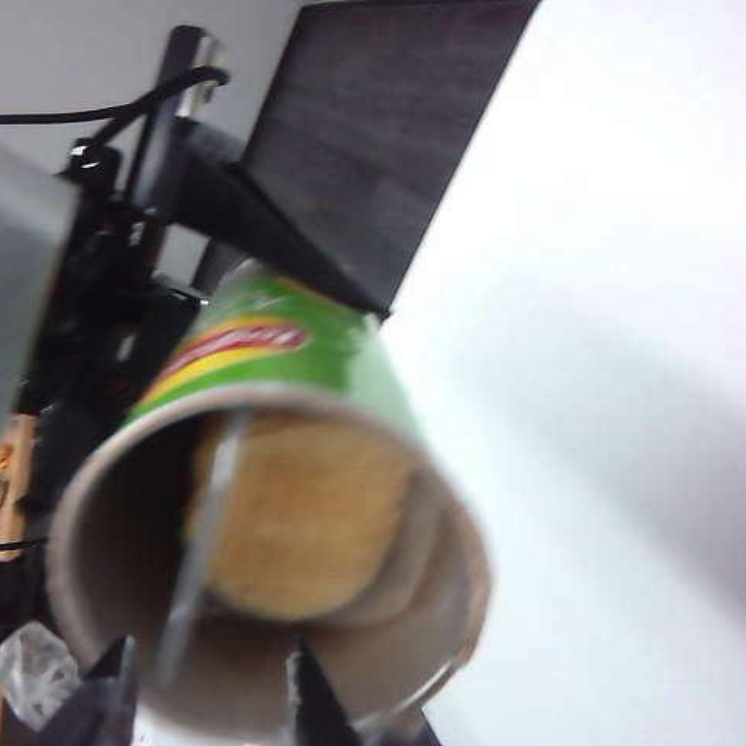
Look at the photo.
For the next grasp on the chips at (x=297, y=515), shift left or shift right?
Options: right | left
right
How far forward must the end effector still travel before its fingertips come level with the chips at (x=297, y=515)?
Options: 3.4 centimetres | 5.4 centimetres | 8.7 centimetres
3.4 centimetres
